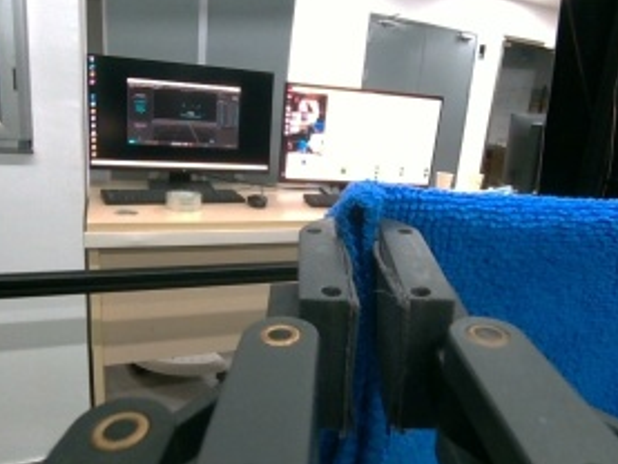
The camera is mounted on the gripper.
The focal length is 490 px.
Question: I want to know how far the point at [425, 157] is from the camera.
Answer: ~72.9 in.

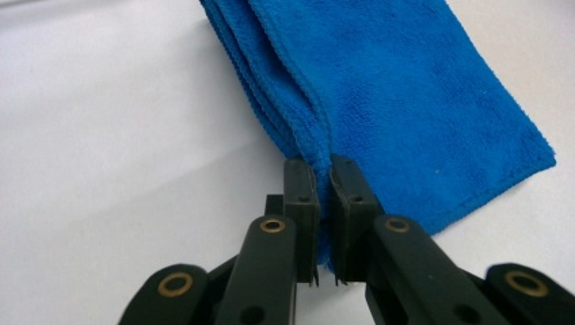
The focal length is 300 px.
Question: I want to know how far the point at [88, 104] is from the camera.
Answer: ~5.3 in.

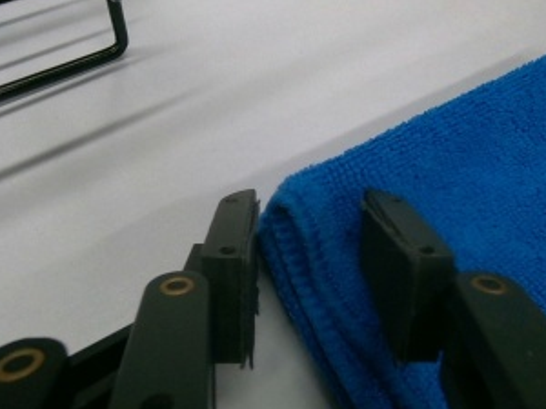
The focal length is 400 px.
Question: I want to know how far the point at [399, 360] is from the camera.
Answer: ~3.0 in.

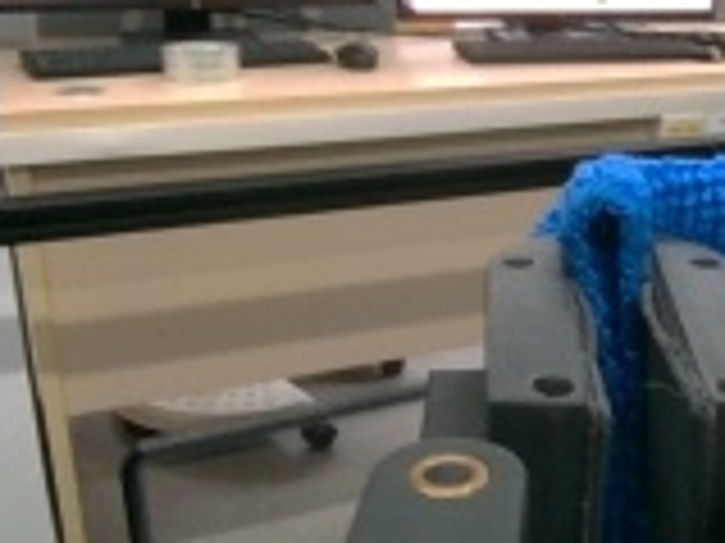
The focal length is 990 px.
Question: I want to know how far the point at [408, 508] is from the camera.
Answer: ~2.6 in.

